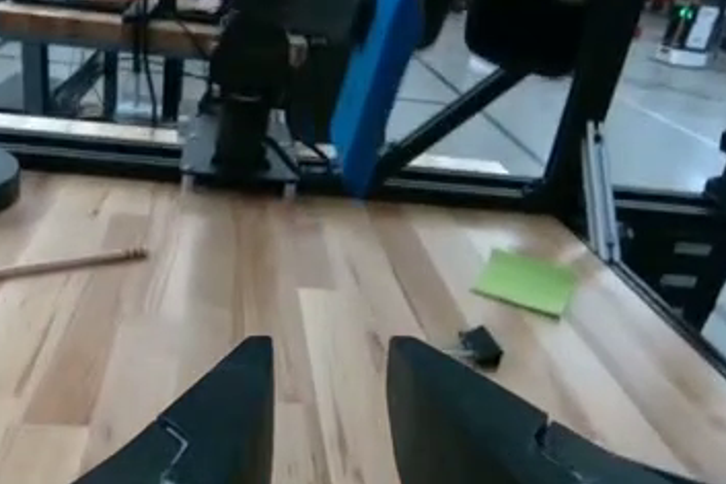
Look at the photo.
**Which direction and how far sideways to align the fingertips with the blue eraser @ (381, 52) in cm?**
1.1 cm to the right

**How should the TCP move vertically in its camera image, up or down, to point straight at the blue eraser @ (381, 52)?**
up

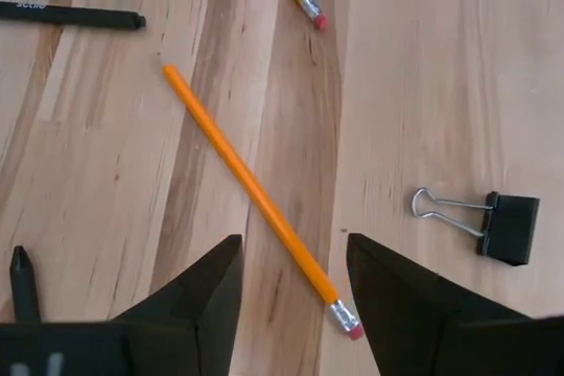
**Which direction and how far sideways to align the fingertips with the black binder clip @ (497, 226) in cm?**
10.1 cm to the right

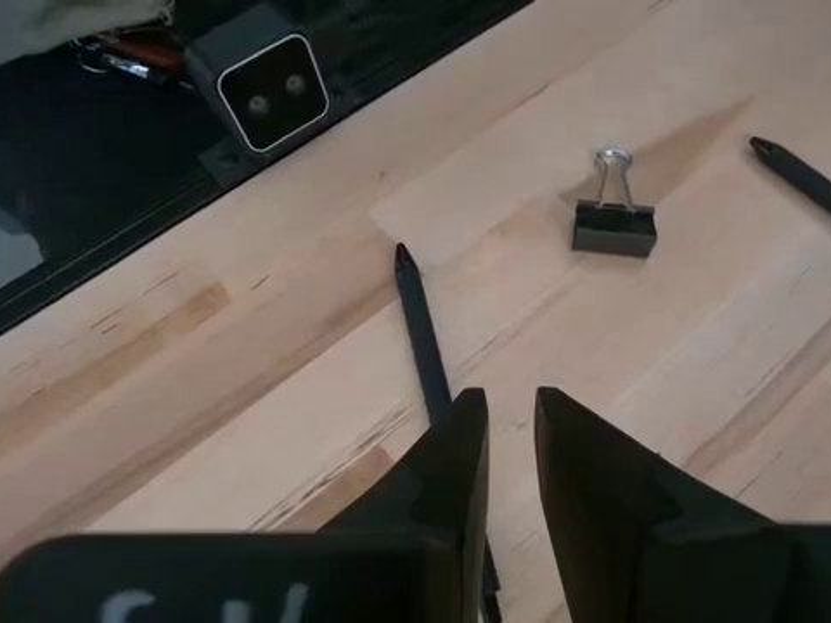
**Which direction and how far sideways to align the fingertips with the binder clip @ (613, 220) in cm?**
5.1 cm to the right

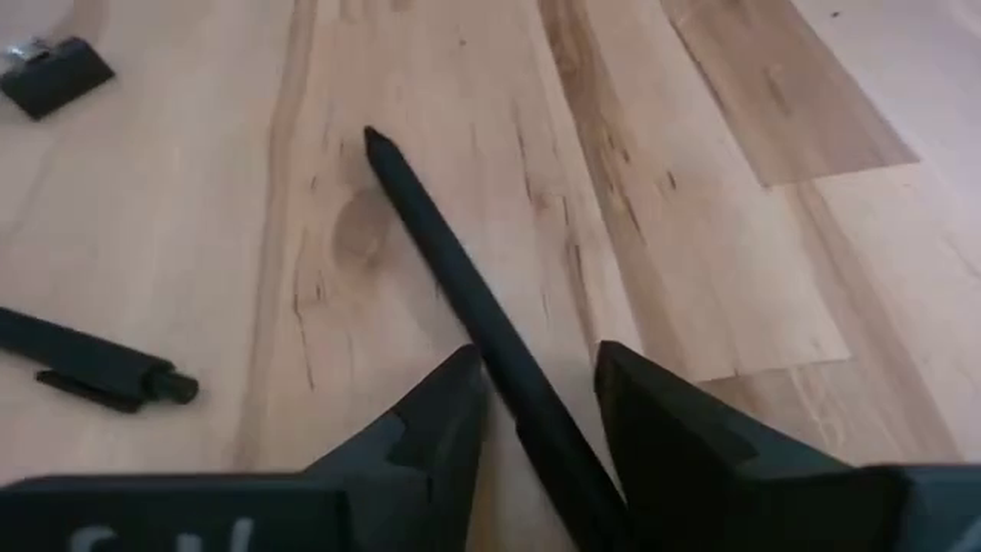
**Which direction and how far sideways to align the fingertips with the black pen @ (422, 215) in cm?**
3.1 cm to the left

